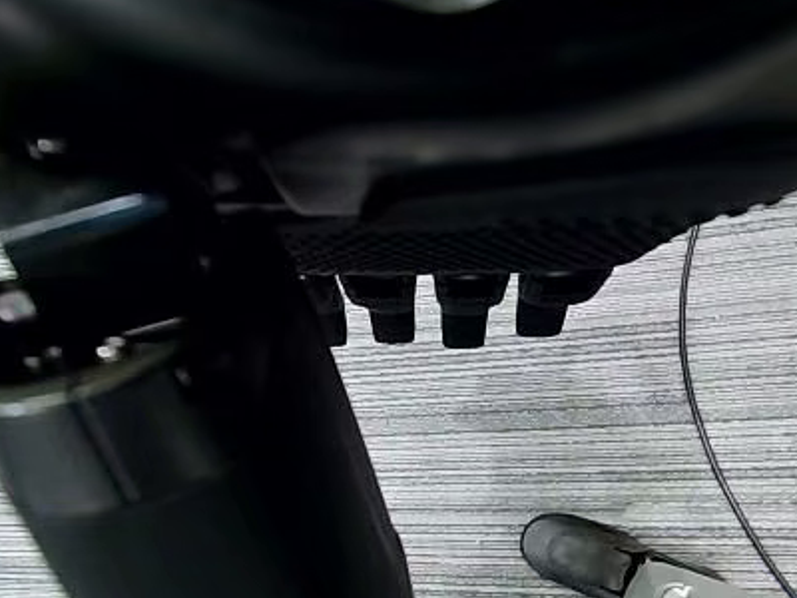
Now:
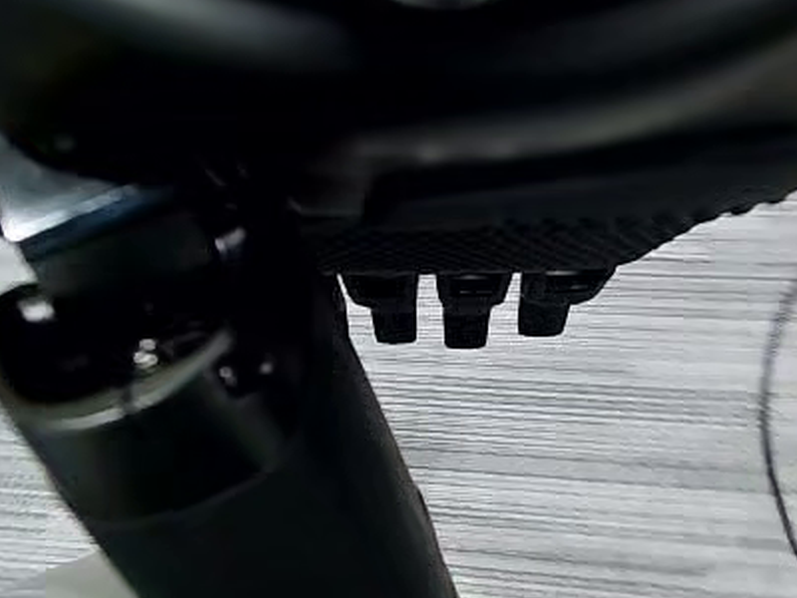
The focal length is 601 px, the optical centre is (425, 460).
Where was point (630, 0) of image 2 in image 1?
on the gripper
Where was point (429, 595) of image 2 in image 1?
on the gripper
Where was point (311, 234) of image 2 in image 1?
on the gripper
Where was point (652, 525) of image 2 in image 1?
[564, 480]
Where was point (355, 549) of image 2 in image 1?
on the gripper
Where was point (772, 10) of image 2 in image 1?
on the gripper
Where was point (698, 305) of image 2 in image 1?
hidden
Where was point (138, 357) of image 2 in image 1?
on the gripper
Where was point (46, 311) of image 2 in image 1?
on the gripper
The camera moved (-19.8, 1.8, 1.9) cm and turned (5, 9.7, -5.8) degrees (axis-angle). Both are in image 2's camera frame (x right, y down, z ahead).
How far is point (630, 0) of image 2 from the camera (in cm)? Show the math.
Same point in image 1: it moves with the camera, so can't triangulate
Depth by eye ~ 4.6 cm
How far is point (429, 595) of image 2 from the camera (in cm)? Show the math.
Same point in image 1: it moves with the camera, so can't triangulate
Depth by eye ~ 8.3 cm
